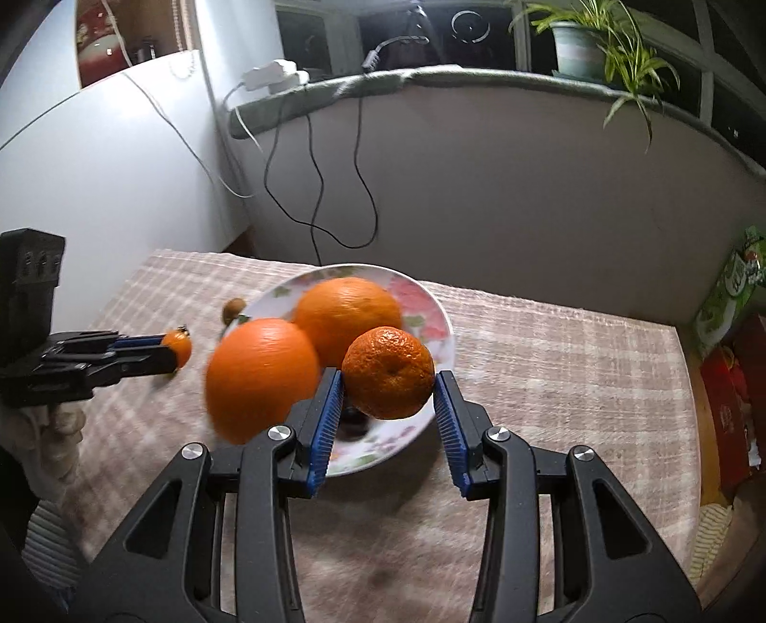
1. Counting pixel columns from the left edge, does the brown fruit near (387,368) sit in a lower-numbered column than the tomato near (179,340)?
no
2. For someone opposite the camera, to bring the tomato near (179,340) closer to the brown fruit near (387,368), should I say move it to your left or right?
left
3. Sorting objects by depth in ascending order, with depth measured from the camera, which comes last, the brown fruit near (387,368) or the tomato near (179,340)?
the tomato
